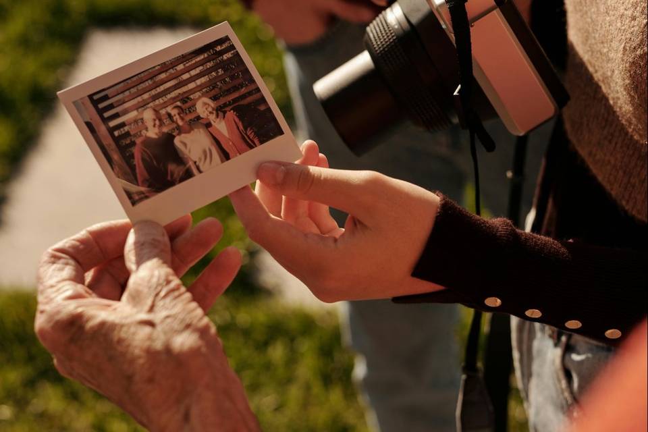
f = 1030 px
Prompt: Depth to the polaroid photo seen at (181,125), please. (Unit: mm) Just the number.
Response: 592

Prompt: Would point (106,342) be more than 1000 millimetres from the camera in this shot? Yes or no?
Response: no

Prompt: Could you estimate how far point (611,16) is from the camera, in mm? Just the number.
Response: 525

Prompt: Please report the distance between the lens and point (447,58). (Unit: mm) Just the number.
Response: 571

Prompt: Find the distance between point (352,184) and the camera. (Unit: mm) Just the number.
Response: 544

